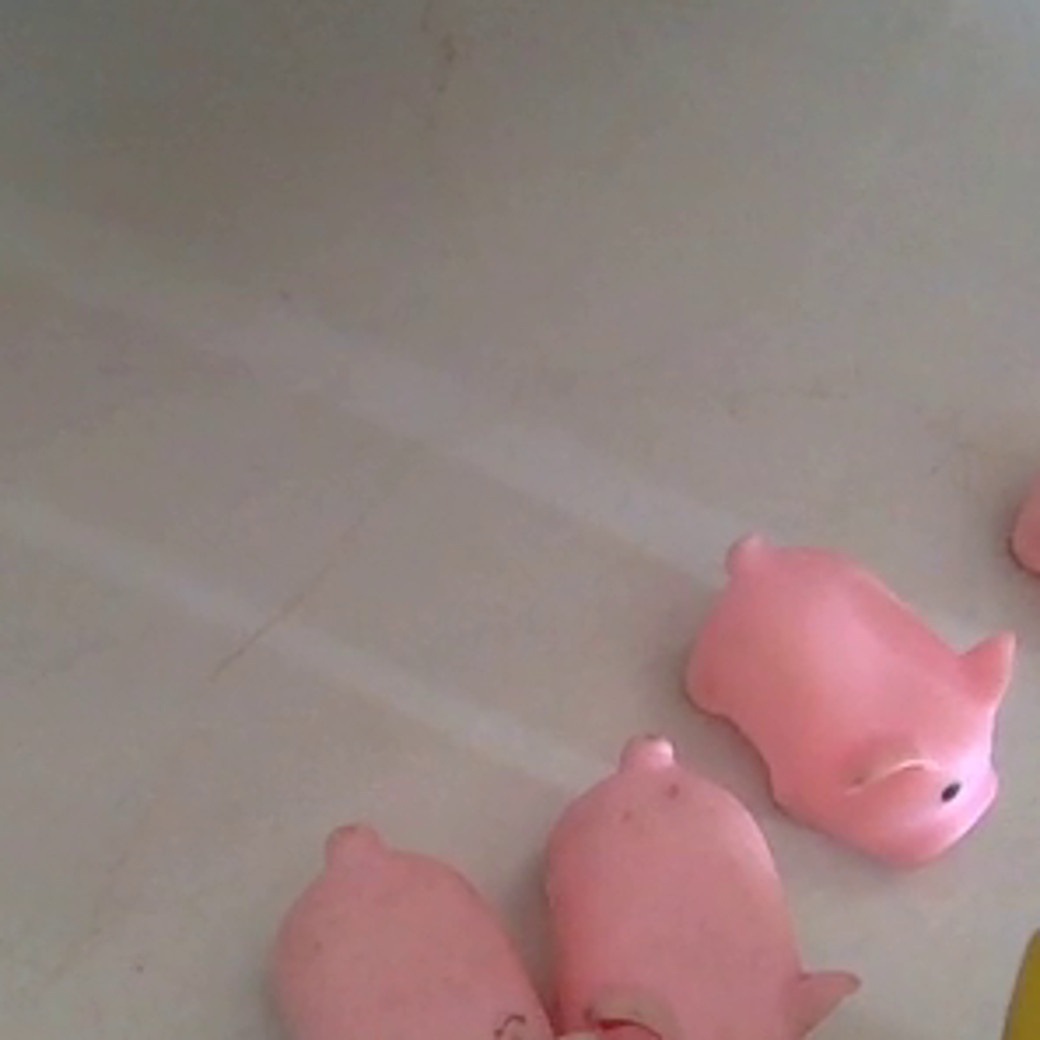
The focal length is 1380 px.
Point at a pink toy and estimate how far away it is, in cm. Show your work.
Pixel: (670, 926)
Edge pixels: (572, 1025), (780, 889)
Apparent span = sqrt((780 - 572)^2 + (1025 - 889)^2) = 249 px
True span: about 3.1 cm
Distance = focal length * true span / apparent span = 1380 * 3.1 / 249 = 17.2 cm
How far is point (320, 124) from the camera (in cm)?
25.7
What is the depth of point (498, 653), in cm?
20.8
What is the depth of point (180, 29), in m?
0.266
